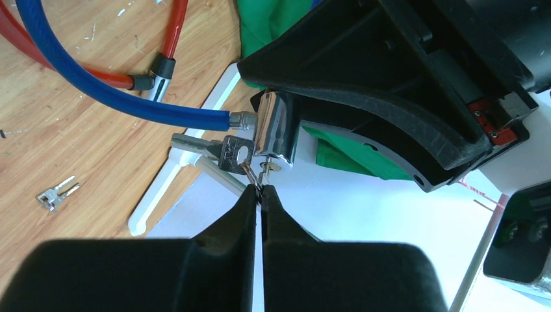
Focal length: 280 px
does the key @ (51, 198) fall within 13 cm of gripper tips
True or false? false
